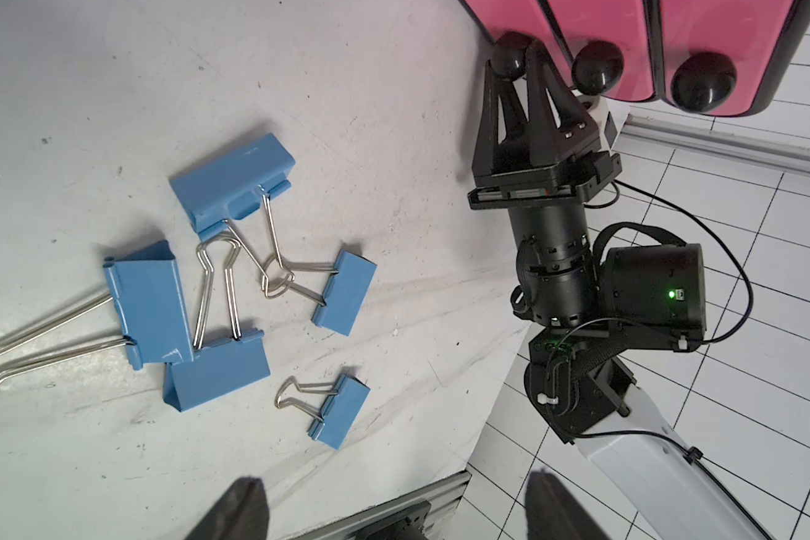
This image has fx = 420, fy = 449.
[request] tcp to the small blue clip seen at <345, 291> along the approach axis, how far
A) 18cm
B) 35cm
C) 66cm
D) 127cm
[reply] A
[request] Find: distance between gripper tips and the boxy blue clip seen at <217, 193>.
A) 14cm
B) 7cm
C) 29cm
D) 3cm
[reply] A
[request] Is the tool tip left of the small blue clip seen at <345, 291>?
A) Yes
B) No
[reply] B
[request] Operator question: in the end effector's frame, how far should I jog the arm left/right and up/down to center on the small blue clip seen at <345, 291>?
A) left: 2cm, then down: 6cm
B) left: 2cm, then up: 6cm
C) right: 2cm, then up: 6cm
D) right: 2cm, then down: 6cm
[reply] A
